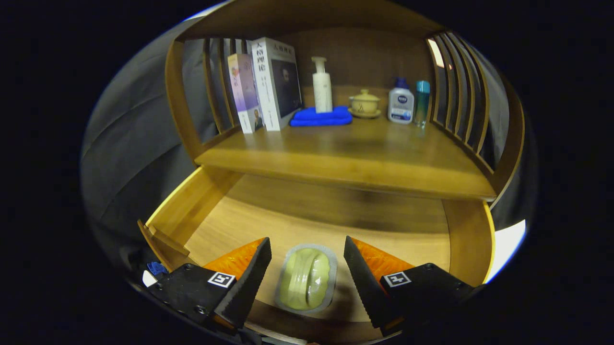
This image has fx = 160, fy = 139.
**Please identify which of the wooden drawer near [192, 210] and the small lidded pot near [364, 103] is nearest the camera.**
The wooden drawer

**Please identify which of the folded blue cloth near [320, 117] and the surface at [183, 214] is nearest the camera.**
The surface at [183, 214]

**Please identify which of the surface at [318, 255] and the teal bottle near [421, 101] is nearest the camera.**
The surface at [318, 255]

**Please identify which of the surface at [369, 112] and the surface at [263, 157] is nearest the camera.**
The surface at [263, 157]

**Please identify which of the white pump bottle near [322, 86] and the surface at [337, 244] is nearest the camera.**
The surface at [337, 244]

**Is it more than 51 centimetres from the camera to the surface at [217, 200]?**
No

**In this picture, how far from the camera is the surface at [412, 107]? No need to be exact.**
28 centimetres

